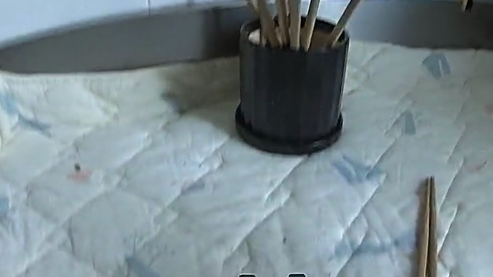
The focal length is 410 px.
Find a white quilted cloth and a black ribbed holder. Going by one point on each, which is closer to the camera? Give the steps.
White quilted cloth: at (111, 213), depth ≈ 33.4 cm
Black ribbed holder: at (289, 111), depth ≈ 38.3 cm
Compare the depths: 33.4 < 38.3
Closer: white quilted cloth
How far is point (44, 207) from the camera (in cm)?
33.5
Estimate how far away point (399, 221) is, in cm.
33.8
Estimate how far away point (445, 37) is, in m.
0.559
